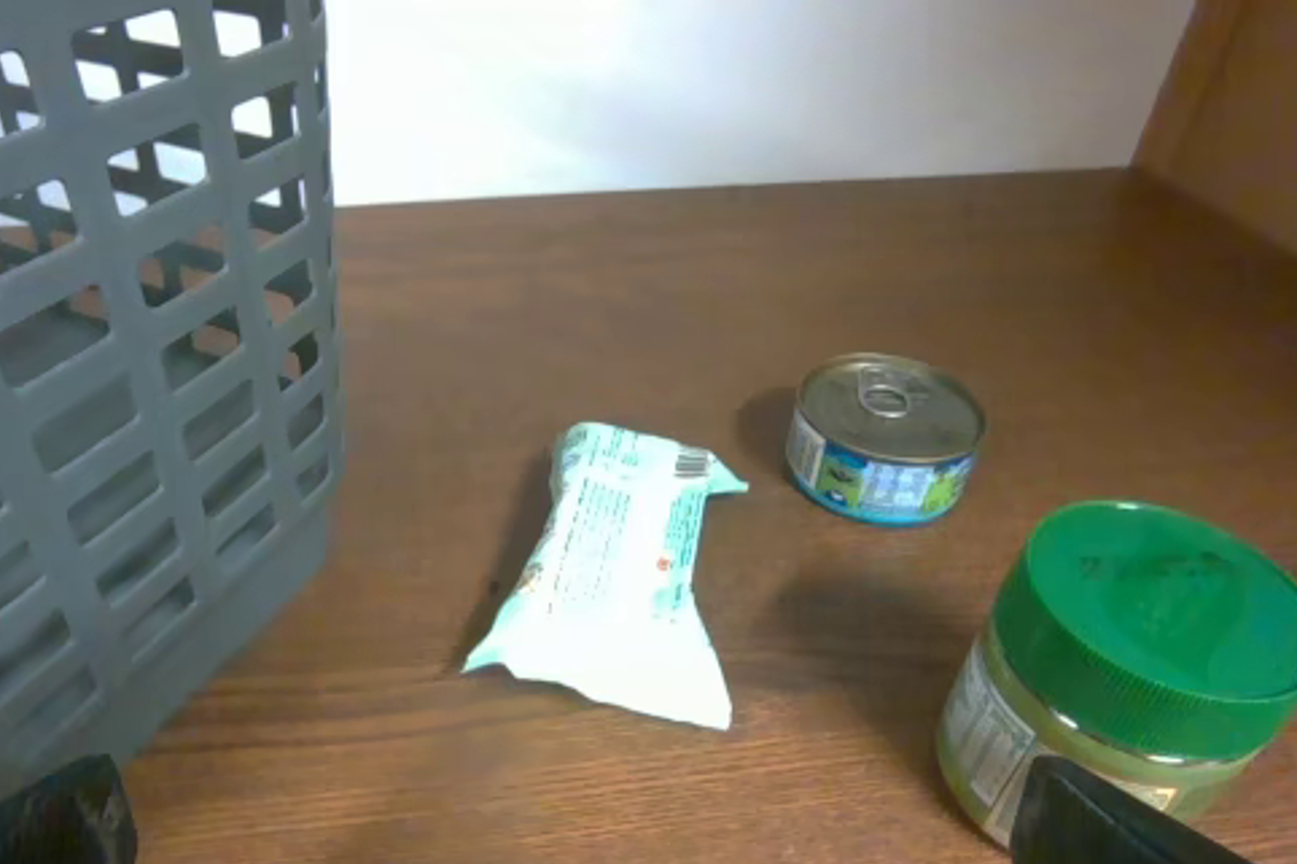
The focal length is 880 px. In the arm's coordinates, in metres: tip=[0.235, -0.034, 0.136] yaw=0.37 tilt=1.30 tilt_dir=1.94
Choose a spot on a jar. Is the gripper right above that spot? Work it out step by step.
Jar: at (1150, 658)
Where the gripper would land: below the image
Offset right in the image ≈ 0.130 m
Offset up in the image ≈ 0.075 m
Image right, in the arm's axes = (cos(yaw), sin(yaw)) = (cos(0.37), sin(0.37)) = (0.932, 0.362)
Image up, in the arm's axes = (-sin(yaw), cos(yaw)) = (-0.362, 0.932)
Move = offset right × image right + offset up × image up = 0.130 × (0.932, 0.362) + 0.075 × (-0.362, 0.932) = (0.094, 0.117) m
Target = tip + move = (0.235, -0.034) + (0.094, 0.117) = (0.329, 0.083) m
Distance to move = √(0.094² + 0.117²) = 0.150 m
Lined up (within 0.02 m)? 0.150 ≥ 0.02, so no
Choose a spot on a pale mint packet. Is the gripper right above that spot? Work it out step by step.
Pale mint packet: at (598, 633)
Where the gripper would land: below the image
Offset right in the image ≈ 0.007 m
Offset up in the image ≈ 0.127 m
Image right, in the arm's axes = (cos(yaw), sin(yaw)) = (cos(0.37), sin(0.37)) = (0.932, 0.362)
Image up, in the arm's axes = (-sin(yaw), cos(yaw)) = (-0.362, 0.932)
Move = offset right × image right + offset up × image up = 0.007 × (0.932, 0.362) + 0.127 × (-0.362, 0.932) = (-0.039, 0.121) m
Target = tip + move = (0.235, -0.034) + (-0.039, 0.121) = (0.196, 0.087) m
Distance to move = √((-0.039)² + 0.121²) = 0.127 m
Lined up (within 0.02 m)? 0.127 ≥ 0.02, so no
